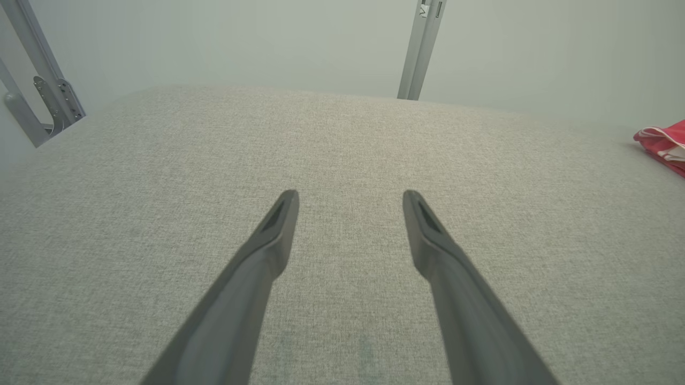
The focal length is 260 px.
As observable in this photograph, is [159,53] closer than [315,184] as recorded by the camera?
No

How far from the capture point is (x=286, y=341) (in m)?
0.154

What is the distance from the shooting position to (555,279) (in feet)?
0.640

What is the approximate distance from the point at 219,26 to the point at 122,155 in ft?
1.636

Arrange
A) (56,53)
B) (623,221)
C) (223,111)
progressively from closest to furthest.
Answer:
(623,221), (223,111), (56,53)

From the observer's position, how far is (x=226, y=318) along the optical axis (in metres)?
0.063

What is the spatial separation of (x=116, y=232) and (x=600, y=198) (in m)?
0.455

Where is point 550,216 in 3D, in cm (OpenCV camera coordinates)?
(19.6, 2.7, 24.2)

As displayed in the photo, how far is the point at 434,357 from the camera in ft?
0.511

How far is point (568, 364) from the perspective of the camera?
0.515 feet

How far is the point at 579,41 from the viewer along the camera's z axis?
0.667m

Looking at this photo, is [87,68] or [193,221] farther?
[87,68]

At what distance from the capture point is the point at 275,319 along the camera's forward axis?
0.530 feet

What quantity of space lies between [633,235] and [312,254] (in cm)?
30.2

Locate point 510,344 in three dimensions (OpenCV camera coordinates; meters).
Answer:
(0.037, 0.035, 0.057)

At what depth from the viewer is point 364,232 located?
210 millimetres

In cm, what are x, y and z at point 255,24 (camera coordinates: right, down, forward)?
(-20.2, -38.5, 60.8)

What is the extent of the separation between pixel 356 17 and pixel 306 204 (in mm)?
568

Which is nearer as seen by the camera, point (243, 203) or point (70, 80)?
point (243, 203)

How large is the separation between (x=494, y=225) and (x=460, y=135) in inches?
6.25

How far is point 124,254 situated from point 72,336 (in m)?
0.054

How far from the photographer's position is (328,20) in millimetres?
608

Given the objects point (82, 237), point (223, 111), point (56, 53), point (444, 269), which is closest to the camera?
point (444, 269)
